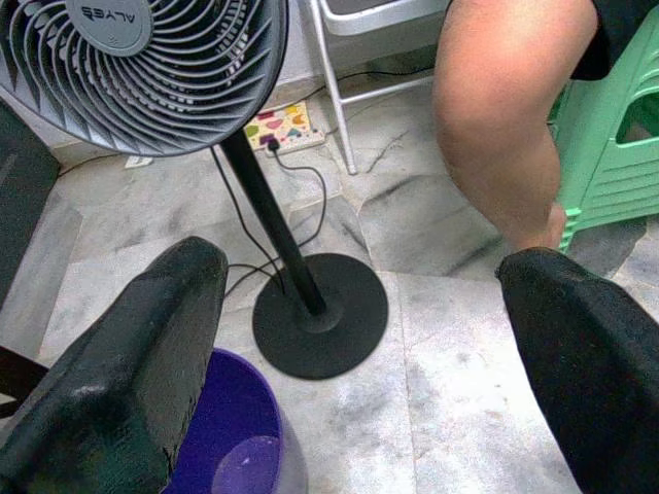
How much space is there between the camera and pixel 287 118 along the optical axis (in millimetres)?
1326

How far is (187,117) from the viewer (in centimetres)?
36.2

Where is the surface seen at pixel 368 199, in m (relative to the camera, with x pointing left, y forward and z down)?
(-0.100, 1.049, -0.110)

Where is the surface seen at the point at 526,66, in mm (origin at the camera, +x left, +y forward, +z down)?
(-180, 380, -160)

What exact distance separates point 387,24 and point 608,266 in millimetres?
642

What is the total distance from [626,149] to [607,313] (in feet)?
2.273

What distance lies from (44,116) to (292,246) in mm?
408

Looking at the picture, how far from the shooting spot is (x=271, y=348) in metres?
0.852

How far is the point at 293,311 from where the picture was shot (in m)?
0.882

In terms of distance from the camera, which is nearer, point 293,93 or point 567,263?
point 567,263

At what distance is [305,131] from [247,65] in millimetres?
956

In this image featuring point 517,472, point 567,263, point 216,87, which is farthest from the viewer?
point 517,472

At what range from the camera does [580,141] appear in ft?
1.998

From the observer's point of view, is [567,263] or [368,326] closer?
[567,263]

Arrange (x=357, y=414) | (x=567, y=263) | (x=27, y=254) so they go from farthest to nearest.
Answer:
(x=27, y=254) > (x=357, y=414) > (x=567, y=263)

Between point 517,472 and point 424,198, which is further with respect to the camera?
point 424,198

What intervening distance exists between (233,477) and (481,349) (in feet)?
1.626

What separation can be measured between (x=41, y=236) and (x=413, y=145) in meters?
1.106

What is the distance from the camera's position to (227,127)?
1.205ft

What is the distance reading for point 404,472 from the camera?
68.9 centimetres

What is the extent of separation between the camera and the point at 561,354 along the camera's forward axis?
0.077 meters

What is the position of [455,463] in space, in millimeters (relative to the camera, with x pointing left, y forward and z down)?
(-207, 682, 358)

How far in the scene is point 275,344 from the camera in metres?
0.855
